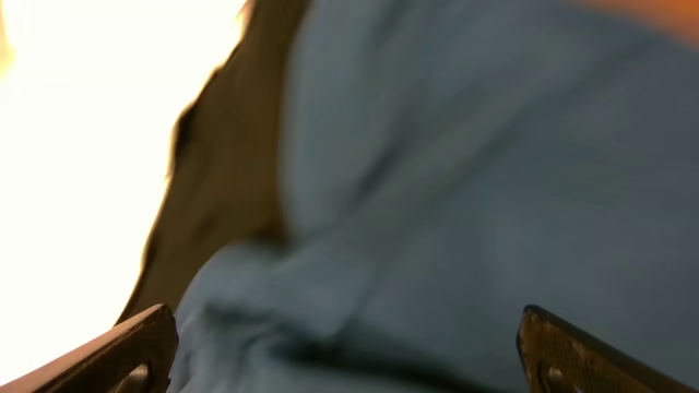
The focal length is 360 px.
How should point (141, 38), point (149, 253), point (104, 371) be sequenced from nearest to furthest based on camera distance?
point (104, 371) < point (141, 38) < point (149, 253)

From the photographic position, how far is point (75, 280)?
189 millimetres

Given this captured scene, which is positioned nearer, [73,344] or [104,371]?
[104,371]

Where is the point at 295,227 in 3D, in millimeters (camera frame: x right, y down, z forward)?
(-32, 17, 206)

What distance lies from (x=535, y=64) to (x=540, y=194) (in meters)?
0.076

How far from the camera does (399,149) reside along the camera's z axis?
0.203 metres

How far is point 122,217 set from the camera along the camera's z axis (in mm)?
186

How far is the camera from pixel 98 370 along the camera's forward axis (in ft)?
0.220

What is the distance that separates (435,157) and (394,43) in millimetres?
67

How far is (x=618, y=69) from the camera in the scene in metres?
0.206

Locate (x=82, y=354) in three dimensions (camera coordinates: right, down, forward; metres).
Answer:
(-0.051, 0.030, 0.066)

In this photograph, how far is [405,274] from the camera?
0.214 m

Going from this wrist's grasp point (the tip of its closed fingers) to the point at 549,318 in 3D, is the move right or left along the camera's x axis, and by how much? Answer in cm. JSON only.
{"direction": "right", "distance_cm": 4.8}

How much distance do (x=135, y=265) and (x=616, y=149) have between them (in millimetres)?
287

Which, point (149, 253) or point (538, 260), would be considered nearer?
point (149, 253)

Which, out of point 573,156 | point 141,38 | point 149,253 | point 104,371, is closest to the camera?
point 104,371

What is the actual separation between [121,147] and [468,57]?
19.2 cm

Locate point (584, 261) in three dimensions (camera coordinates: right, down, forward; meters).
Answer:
(0.146, 0.040, 0.218)

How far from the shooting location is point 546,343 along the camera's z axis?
0.082 metres

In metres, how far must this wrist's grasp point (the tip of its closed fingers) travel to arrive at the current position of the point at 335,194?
0.116

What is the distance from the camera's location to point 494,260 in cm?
21.7

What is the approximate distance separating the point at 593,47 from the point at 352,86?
0.467ft

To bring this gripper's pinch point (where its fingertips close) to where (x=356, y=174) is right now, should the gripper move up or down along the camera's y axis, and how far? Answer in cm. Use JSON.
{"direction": "up", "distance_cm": 4.7}

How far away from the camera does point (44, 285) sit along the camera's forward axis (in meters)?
0.189

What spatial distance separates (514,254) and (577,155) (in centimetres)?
7.1

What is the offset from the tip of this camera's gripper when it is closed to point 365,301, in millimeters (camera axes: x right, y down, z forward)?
(10, 29, 118)
